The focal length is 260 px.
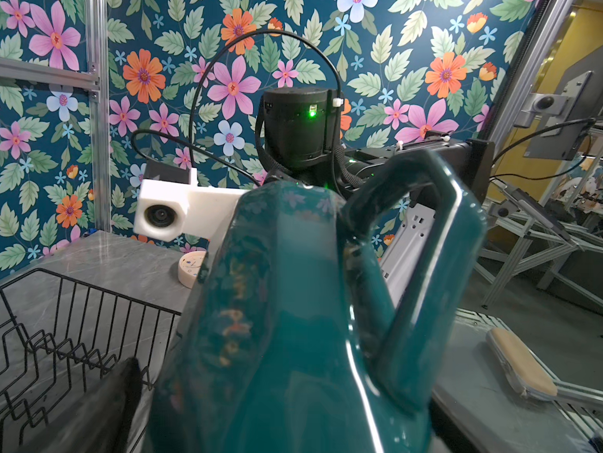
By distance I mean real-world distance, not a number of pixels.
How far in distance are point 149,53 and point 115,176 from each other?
0.347 meters

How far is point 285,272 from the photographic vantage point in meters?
0.078

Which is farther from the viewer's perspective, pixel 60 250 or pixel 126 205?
pixel 126 205

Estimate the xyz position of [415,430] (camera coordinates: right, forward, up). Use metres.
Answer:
(0.024, 0.059, -0.041)

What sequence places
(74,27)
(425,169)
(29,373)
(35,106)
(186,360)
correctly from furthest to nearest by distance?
(74,27)
(35,106)
(29,373)
(425,169)
(186,360)

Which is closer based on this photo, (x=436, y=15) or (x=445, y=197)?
(x=445, y=197)

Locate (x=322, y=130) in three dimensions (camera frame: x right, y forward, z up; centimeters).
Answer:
(1.7, 24.4, 8.2)

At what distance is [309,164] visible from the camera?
25.0 centimetres

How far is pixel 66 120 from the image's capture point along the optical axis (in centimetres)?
58.4

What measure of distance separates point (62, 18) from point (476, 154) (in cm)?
86.8

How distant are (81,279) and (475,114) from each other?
1016 mm

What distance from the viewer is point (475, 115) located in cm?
70.1

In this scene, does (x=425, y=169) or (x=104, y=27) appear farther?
(x=104, y=27)

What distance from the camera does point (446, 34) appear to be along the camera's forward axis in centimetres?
64.3

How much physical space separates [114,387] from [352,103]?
725 mm

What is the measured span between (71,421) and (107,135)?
0.867 m

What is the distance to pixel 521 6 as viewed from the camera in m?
0.630

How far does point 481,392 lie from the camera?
0.611 metres

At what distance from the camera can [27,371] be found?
35.1 centimetres

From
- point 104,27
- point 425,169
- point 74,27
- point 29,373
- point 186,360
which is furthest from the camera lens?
point 104,27

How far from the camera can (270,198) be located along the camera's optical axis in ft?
0.349

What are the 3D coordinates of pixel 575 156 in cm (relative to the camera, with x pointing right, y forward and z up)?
(50.6, 56.0, 12.2)

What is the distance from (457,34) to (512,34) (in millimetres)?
114
